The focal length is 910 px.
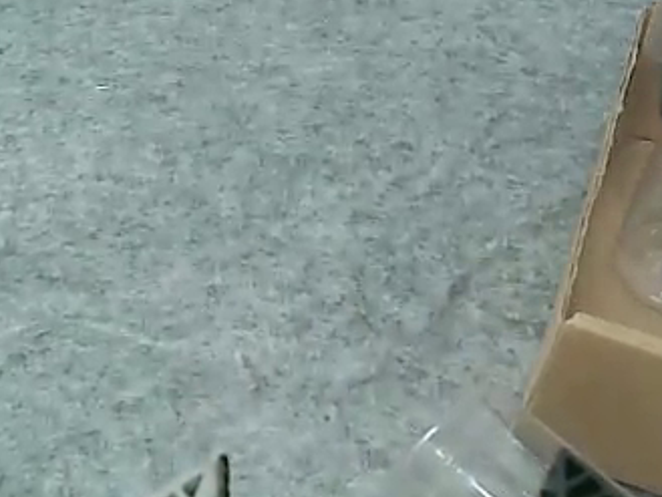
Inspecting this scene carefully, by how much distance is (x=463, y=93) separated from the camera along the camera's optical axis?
368mm

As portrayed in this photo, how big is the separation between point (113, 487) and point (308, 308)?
0.08m

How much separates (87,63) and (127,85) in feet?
0.07

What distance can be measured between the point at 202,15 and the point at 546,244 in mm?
185

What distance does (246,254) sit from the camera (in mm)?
302

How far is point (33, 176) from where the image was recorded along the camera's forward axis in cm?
32.8

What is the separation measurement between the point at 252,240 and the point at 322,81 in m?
0.09

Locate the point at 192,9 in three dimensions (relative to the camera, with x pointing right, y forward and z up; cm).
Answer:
(-6.0, 40.2, 10.2)

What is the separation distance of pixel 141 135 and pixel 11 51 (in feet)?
0.26

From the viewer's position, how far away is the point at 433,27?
0.40m

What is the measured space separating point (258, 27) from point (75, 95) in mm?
84

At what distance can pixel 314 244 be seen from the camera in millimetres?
306

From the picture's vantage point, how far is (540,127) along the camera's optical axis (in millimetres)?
355

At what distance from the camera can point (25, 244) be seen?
30.4 centimetres

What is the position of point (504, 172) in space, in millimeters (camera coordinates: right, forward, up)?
(63, 336, 28)

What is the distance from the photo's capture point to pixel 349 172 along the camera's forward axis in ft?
1.09

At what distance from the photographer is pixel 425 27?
1.305 feet

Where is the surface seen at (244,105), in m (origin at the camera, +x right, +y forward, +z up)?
(-0.034, 0.358, 0.055)
